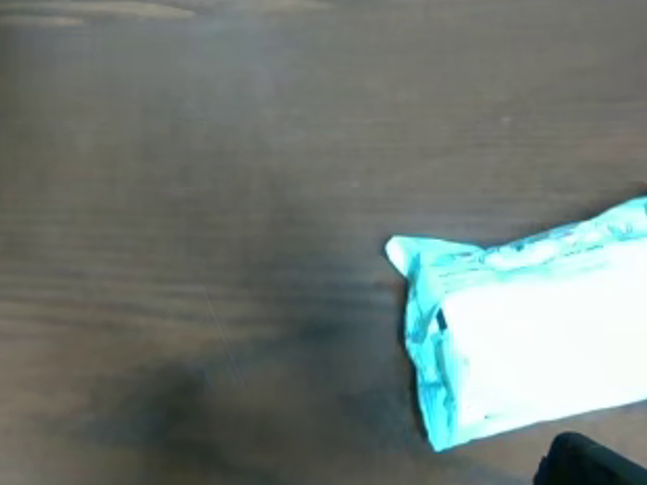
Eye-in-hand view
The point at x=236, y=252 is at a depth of 29 cm.
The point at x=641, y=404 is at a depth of 27 cm.
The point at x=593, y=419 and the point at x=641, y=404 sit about 2 cm from each other.
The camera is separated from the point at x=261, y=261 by 29 cm.
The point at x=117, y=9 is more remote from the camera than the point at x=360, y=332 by 8 cm.
